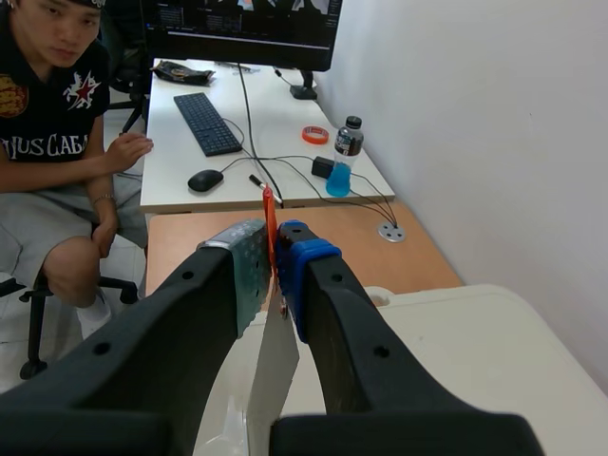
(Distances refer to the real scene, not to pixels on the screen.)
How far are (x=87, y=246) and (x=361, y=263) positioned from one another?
0.738 meters

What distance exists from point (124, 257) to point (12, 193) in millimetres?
680

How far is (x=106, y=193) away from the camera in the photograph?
1.079 metres

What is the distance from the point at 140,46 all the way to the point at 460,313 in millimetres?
2233

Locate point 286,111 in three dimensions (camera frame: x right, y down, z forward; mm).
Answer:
(-87, -420, 1371)

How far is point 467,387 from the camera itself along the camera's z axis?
17.25 inches

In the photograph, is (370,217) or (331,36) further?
(331,36)

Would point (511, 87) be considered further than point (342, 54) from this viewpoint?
No

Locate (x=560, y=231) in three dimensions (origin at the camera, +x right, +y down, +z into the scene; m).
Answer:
(0.439, 0.010, 0.646)

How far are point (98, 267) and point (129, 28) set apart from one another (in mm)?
1585

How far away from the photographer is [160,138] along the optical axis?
111.4 cm

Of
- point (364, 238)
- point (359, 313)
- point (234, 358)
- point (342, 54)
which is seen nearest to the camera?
point (359, 313)

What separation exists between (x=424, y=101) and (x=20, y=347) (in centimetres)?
158.5

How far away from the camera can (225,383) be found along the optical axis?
0.396 m

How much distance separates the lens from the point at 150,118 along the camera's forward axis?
119.5 cm

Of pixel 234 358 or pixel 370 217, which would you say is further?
pixel 370 217

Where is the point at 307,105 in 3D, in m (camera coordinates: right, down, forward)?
(-0.010, -0.462, 1.435)

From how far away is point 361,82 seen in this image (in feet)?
4.177

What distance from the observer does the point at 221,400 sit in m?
0.383

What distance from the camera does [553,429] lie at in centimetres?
41.5

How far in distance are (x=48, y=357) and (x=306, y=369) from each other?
4.291 ft

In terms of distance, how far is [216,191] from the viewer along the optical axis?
0.962 m

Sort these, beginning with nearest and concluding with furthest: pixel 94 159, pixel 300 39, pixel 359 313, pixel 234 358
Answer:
pixel 359 313
pixel 234 358
pixel 94 159
pixel 300 39
